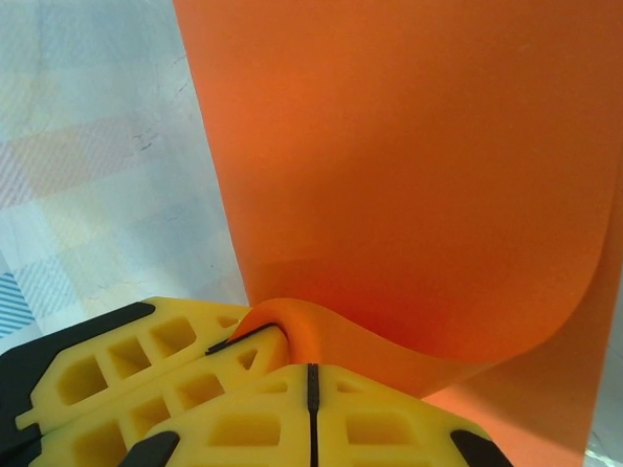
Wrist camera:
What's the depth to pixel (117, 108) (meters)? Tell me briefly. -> 0.146 metres, roughly.
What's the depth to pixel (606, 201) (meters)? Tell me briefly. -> 0.057 metres, roughly.
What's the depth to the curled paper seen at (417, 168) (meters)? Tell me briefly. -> 0.074 metres, roughly.
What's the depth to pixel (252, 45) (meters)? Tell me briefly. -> 0.089 metres, roughly.
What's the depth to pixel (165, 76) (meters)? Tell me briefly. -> 0.118 metres, roughly.
